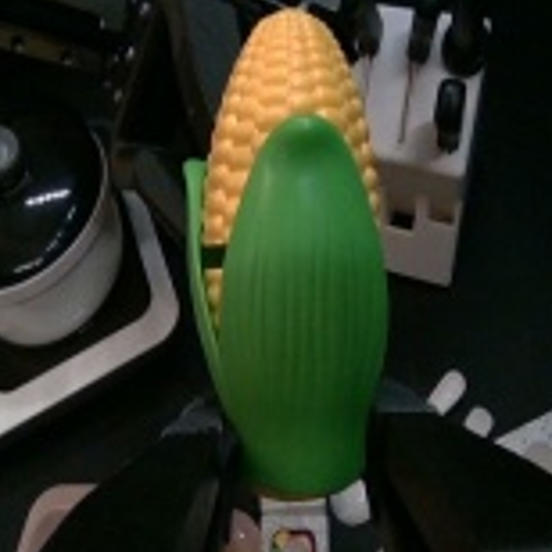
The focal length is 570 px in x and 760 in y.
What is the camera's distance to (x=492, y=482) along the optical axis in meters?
0.086

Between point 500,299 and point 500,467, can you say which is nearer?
point 500,467

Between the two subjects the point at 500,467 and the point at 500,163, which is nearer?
the point at 500,467

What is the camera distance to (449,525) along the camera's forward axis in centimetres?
8.0

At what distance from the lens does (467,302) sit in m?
0.383

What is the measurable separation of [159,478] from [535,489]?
0.193ft

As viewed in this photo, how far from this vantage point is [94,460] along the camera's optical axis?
353mm

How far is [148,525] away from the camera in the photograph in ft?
0.258

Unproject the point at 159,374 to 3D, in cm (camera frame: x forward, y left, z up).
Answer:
(37.7, 7.9, -5.0)

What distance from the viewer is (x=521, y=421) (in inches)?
13.23

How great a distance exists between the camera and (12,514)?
0.340 metres

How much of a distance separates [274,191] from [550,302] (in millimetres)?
331

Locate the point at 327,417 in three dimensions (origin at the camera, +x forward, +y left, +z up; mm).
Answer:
(107, -10, -20)

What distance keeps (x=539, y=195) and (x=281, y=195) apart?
1.241 feet

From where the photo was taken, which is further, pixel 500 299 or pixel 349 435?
pixel 500 299

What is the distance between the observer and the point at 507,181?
0.434 metres

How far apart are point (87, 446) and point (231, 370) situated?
0.929ft

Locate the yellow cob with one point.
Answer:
(288,98)
